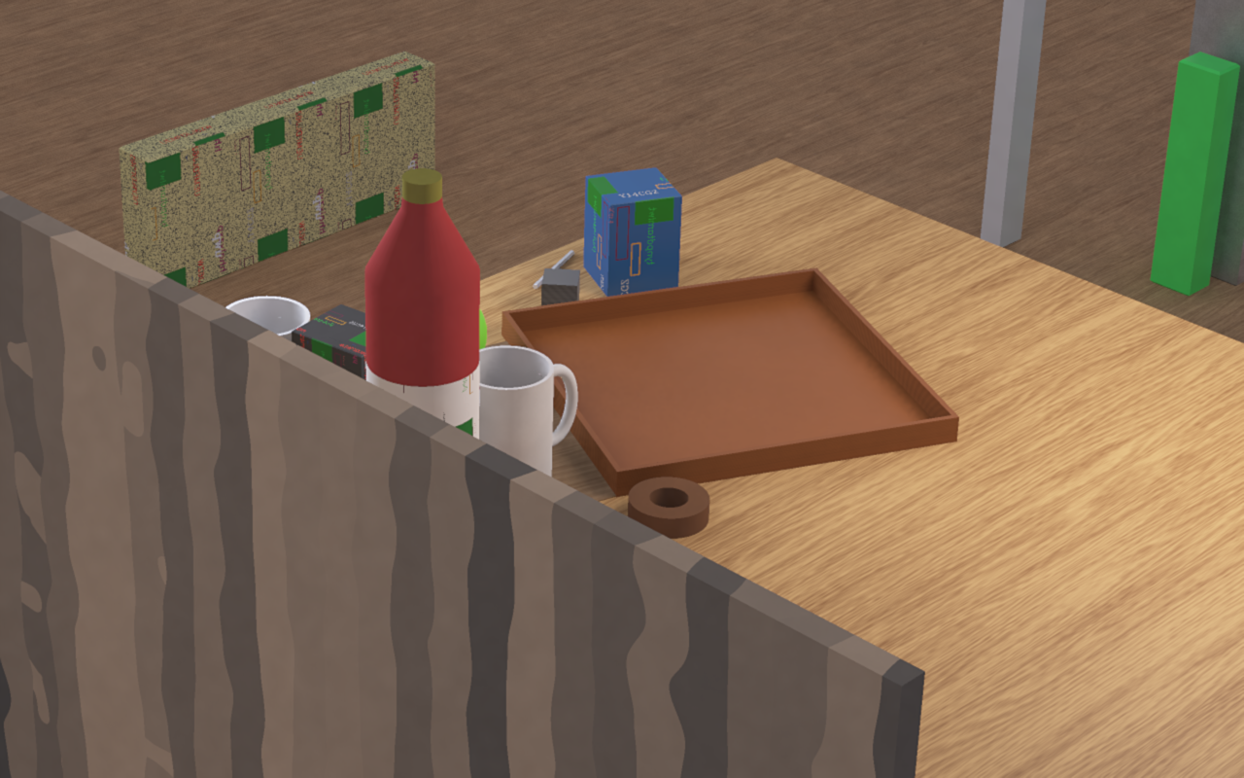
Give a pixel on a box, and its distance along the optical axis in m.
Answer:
[632, 231], 2.639 m

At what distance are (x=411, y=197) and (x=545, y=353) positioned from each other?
0.448 metres

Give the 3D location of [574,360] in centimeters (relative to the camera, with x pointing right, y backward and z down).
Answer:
(-4.2, -254.5, -2.6)

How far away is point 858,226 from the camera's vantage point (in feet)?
9.249

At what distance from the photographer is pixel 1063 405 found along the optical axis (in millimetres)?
2504

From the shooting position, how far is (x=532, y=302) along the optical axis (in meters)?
2.649

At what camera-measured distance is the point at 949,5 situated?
5.647 meters

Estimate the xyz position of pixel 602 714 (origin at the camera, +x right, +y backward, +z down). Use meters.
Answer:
(-0.012, -1.696, 0.194)

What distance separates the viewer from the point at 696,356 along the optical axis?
255.8cm

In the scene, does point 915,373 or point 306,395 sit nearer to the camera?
point 306,395

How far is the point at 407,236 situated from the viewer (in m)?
2.136

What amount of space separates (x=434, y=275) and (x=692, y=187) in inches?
107.49

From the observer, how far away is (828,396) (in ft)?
8.199

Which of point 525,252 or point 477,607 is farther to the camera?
point 525,252

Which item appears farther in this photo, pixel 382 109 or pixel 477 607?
pixel 382 109

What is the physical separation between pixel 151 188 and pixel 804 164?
1.211 m

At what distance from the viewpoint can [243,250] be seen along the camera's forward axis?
4497mm

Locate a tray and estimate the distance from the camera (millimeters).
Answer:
[730,379], 2521 millimeters

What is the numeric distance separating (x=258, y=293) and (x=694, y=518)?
226.0cm
